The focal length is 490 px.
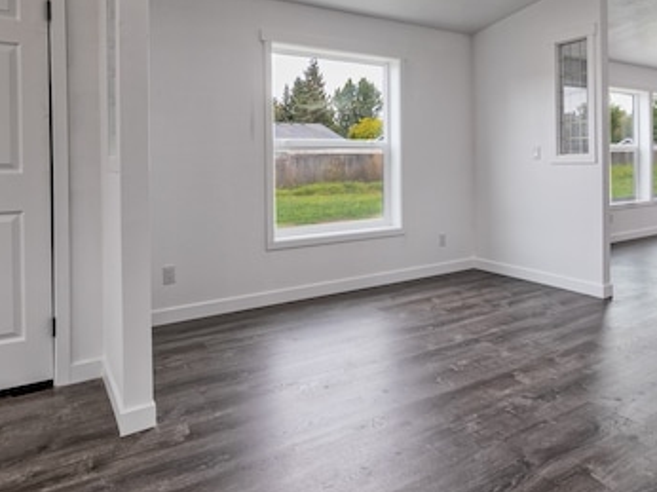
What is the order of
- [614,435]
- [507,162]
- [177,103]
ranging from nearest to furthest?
1. [614,435]
2. [177,103]
3. [507,162]

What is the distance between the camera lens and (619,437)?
1.90 m

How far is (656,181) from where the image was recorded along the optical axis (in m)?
6.39

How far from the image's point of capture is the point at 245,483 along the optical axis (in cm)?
184

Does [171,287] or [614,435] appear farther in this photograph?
[171,287]

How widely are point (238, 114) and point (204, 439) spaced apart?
86.1 inches

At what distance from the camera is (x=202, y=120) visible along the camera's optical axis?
341 centimetres

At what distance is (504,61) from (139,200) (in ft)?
11.2

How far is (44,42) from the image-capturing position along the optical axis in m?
2.39

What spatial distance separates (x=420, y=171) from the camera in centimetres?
430

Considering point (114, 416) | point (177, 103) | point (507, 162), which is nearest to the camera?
point (114, 416)

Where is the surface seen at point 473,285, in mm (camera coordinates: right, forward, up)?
(1249, 4124, -312)

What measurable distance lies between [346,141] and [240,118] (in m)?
0.93

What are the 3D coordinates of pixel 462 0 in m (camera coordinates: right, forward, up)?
(1.08, 3.59, 1.98)

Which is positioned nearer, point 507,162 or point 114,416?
point 114,416

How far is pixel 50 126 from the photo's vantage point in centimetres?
247

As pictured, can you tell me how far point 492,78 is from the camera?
13.9 feet

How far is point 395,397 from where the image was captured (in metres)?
2.33

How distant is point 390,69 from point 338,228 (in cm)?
147

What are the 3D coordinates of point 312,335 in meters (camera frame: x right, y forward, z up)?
(-0.07, 3.17, -0.52)

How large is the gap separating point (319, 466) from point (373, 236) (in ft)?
8.06

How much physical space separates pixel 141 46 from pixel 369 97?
2.43 m
